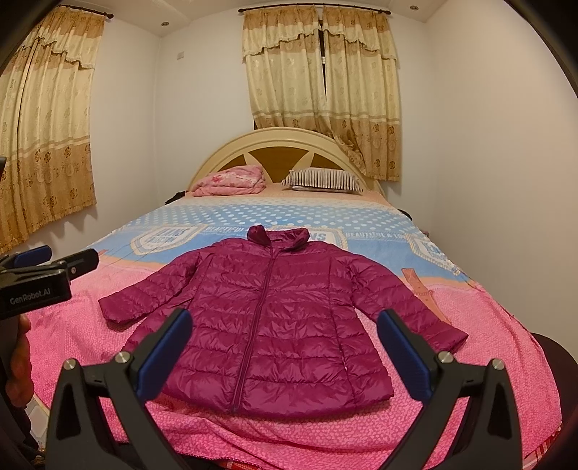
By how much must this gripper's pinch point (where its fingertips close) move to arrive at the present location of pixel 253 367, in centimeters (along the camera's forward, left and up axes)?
(17.4, 4.7, -15.3)

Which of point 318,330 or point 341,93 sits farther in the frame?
point 341,93

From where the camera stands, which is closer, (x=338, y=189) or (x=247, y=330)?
(x=247, y=330)

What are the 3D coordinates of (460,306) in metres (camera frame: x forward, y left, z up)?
(0.418, -0.462, -0.156)

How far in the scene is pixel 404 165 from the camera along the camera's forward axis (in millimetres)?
1731

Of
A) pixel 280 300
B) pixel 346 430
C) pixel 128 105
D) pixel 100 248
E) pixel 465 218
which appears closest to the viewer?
pixel 346 430

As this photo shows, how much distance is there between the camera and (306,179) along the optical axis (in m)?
1.65

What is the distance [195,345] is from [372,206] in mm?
1285

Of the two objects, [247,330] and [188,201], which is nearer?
[247,330]

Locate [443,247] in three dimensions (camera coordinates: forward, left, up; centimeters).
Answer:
(163.7, -148.6, -1.8)

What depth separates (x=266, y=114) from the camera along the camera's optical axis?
1778mm

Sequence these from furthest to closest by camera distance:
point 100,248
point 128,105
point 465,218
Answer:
point 128,105, point 465,218, point 100,248

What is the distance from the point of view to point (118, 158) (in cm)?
156.7

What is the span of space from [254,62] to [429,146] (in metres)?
1.83

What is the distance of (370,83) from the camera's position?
144.2 centimetres

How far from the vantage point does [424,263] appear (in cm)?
63.6

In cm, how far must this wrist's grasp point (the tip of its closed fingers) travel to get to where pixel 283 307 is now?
32.1

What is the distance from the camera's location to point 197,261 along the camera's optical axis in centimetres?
58.5

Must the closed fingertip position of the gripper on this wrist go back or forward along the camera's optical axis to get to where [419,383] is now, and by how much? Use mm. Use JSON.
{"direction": "back", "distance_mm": 67}

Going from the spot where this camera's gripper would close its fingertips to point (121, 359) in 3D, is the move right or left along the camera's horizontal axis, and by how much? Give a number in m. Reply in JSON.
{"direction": "left", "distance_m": 0.066}

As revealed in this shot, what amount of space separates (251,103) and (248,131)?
28.6 centimetres

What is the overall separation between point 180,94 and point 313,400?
2.68 metres

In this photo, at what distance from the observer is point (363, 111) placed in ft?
5.12

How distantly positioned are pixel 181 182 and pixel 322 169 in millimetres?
1510

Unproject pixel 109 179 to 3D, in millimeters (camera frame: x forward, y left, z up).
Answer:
(1510, 1607, 611)

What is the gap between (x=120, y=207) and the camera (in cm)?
171.5

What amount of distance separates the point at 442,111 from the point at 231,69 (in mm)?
2074
